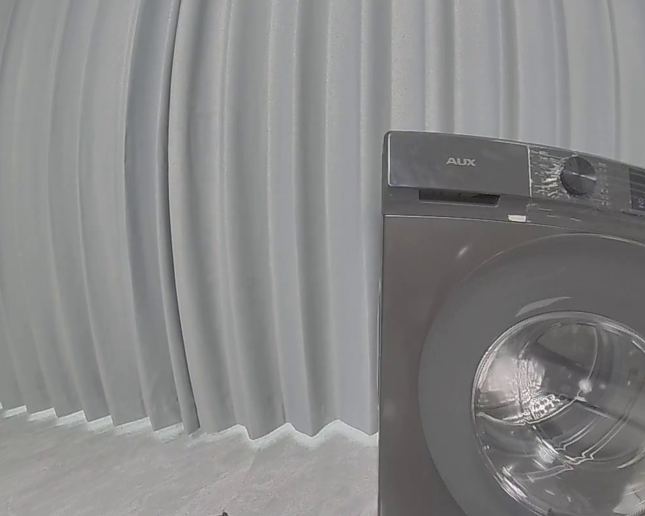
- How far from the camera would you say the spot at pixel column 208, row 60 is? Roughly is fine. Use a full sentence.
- Along the camera's viewing axis, the spot at pixel column 208, row 60 is 105 centimeters out.
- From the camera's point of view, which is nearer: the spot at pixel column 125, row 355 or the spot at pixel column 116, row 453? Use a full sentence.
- When the spot at pixel column 125, row 355 and the spot at pixel column 116, row 453 are compared by distance to the camera, the closer is the spot at pixel column 116, row 453.
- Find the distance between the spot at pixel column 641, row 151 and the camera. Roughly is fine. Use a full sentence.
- From where the picture was taken, the spot at pixel column 641, row 151 is about 89 centimeters away.
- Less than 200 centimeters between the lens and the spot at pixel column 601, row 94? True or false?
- true
